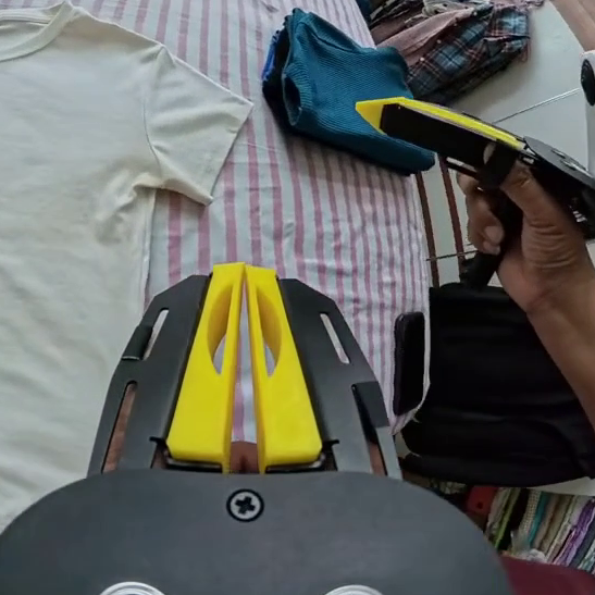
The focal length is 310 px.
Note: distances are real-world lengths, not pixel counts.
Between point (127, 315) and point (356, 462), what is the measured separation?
0.296 meters

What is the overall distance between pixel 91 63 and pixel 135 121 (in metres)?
0.113

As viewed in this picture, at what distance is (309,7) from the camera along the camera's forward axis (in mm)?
548

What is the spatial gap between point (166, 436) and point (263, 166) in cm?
41.9

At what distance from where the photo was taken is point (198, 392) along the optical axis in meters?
0.074

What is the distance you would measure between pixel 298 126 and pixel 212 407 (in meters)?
0.435

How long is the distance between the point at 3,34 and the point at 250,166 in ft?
1.358

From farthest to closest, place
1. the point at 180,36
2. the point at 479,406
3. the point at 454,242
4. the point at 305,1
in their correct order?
the point at 454,242 → the point at 479,406 → the point at 305,1 → the point at 180,36

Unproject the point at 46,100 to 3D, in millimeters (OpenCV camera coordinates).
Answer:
(-285, -230, 227)

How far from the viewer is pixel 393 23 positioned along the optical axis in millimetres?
1006

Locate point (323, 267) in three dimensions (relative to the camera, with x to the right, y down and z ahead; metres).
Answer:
(0.041, -0.046, 0.471)

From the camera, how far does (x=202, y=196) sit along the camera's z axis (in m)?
0.344

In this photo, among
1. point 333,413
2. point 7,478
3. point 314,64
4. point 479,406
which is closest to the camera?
point 333,413

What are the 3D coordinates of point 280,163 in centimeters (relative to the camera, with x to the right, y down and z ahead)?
(-2.1, -20.2, 43.8)

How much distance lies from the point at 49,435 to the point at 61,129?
342mm

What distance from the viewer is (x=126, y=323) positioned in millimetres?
289

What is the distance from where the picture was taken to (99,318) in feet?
0.896

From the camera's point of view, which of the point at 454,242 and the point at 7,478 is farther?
the point at 454,242

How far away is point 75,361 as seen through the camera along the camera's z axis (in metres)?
0.255

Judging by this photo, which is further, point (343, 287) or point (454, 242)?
point (454, 242)

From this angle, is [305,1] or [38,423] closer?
[38,423]

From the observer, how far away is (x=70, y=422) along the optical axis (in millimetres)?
245

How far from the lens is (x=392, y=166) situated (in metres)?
0.596
